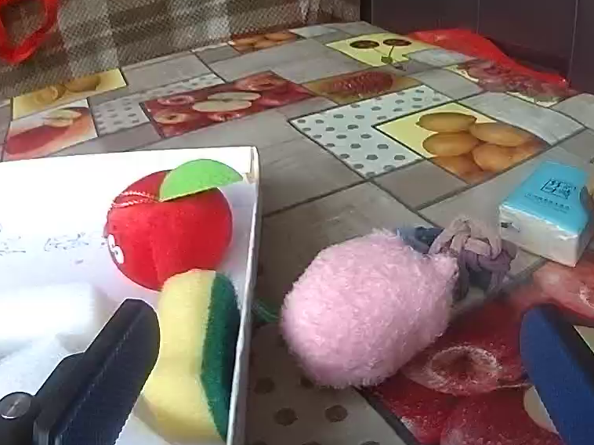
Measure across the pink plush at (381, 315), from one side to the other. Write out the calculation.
Physical span ≈ 5.8 cm
Opposite edges: (326, 249), (414, 355)
Apparent span = sqrt((414 - 326)^2 + (355 - 249)^2) = 138 px
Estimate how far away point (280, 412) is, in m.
0.18
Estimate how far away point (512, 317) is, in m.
0.22
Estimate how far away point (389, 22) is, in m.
0.92
